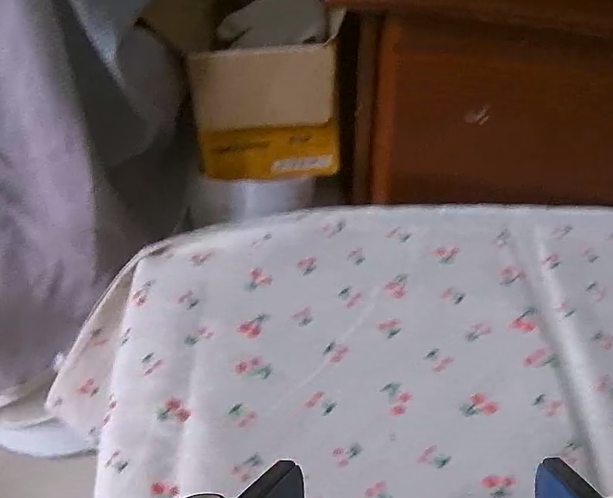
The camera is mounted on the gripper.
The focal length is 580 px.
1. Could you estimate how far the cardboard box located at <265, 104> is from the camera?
About 48.6 cm.
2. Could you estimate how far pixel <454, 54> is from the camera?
About 32.2 cm.
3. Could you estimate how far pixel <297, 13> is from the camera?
About 59.5 cm.
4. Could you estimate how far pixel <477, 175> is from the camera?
About 37.7 cm.
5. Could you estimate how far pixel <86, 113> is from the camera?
About 43.0 cm.
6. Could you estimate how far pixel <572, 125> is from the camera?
About 34.4 cm.
